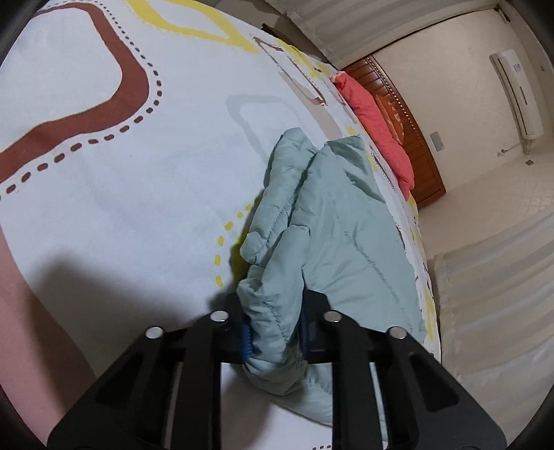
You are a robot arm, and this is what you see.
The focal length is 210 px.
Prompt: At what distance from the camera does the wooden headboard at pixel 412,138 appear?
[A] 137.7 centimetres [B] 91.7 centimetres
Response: A

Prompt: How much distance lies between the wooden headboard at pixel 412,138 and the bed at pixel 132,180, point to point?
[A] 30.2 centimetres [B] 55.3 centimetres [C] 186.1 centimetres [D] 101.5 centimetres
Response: C

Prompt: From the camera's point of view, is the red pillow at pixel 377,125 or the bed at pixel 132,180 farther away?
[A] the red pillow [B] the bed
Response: A

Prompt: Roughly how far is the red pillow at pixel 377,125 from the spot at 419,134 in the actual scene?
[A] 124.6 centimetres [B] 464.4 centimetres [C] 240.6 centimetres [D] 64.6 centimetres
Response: D

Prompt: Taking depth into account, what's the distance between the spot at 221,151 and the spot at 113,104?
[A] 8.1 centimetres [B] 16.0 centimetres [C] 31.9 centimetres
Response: A

